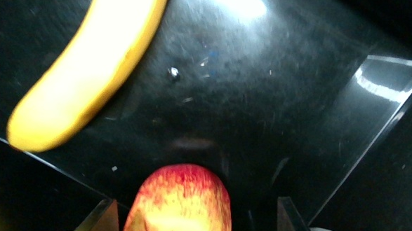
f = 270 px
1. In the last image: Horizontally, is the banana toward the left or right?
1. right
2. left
2. left
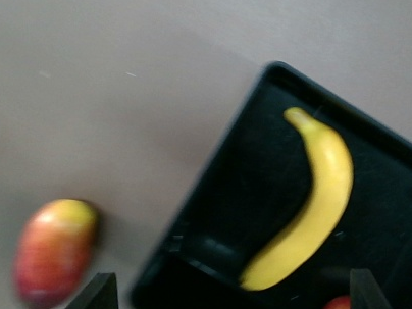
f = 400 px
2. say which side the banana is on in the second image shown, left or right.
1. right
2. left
1. right
